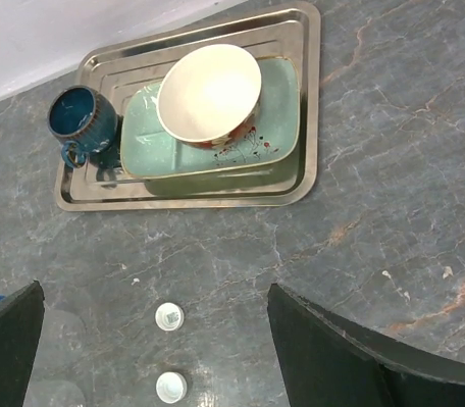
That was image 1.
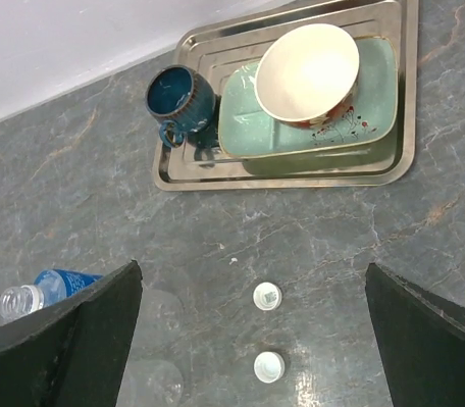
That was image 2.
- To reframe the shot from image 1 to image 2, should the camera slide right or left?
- left
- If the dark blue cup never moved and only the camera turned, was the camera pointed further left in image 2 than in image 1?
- yes
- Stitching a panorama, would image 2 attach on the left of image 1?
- yes
